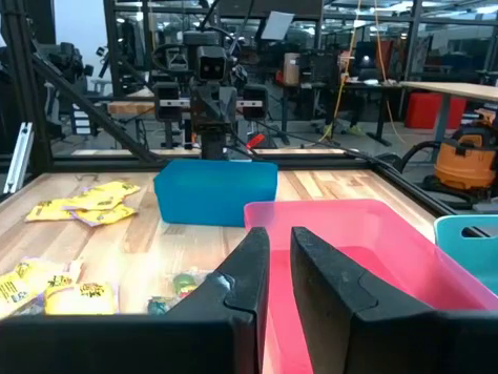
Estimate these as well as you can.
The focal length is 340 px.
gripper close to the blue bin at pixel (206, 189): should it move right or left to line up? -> left
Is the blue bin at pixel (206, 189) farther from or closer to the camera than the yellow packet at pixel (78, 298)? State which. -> farther
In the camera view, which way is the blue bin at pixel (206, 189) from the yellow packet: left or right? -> right
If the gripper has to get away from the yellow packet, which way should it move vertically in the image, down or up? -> up
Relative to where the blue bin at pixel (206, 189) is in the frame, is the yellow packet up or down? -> down
